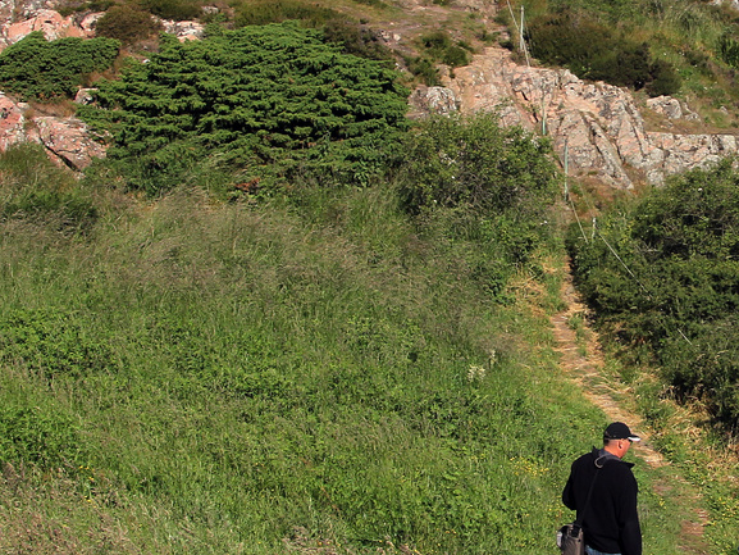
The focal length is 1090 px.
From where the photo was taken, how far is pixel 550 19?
2274 cm

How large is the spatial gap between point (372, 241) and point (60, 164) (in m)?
5.66

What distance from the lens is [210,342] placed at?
38.3 ft

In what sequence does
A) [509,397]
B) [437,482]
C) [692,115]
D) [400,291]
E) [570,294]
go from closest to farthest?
[437,482]
[509,397]
[400,291]
[570,294]
[692,115]

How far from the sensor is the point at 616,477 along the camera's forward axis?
737 cm

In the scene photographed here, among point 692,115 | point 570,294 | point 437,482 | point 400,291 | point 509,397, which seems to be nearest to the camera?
point 437,482

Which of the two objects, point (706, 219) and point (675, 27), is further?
point (675, 27)

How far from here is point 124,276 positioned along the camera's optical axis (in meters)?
13.3

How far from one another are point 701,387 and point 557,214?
585cm

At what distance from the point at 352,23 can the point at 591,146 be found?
5.18m

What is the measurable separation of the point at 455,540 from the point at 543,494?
143cm

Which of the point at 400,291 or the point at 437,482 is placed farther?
the point at 400,291

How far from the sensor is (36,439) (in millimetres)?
9132

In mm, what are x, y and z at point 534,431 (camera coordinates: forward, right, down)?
(11105, 1674, 1531)

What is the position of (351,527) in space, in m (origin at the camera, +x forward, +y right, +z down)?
(8.53, -0.08, 1.81)

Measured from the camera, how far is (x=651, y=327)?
1442 centimetres

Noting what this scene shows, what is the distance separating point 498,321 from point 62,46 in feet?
32.7

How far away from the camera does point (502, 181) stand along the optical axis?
1743cm

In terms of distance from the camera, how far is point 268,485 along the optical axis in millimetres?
9024

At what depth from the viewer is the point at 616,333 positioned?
48.8ft

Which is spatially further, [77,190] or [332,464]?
[77,190]

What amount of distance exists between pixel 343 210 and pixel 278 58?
147 inches

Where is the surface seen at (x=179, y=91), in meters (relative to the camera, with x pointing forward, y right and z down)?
(19.00, -3.07, -3.14)
